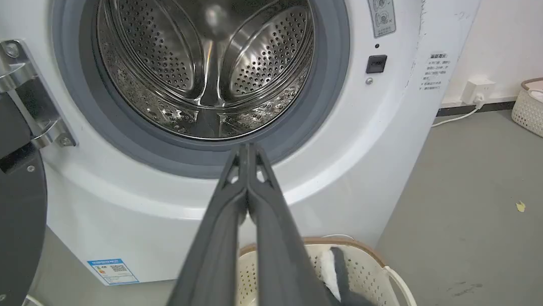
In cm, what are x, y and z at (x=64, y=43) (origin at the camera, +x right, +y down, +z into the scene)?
(-21.9, -11.5, 23.1)

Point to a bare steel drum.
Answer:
(205,57)

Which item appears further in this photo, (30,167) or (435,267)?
(435,267)

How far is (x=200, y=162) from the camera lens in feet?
1.24

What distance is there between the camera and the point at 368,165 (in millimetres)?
387

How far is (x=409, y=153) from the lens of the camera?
0.38 meters

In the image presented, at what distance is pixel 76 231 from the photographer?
0.40 m

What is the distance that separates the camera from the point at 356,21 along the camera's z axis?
267 millimetres

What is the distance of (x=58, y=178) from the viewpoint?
31.8 centimetres

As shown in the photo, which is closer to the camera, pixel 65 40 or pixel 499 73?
pixel 65 40

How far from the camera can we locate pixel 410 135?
361 millimetres

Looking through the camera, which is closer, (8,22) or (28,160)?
(8,22)

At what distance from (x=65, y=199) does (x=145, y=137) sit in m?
0.15

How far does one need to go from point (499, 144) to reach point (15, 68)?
1.31m

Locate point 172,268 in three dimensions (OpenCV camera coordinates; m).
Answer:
(-0.207, 0.240, 0.509)

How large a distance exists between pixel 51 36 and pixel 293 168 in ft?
1.14

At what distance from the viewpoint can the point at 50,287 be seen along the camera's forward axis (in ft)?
1.78

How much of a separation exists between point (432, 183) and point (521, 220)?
0.23m
